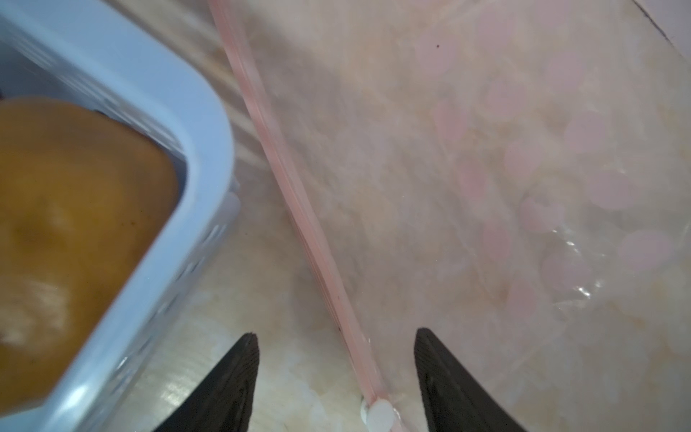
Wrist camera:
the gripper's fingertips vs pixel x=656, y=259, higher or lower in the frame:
lower
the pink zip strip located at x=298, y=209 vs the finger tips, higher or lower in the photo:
higher
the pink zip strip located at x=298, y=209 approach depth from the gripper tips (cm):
5
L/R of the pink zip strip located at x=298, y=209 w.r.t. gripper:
left
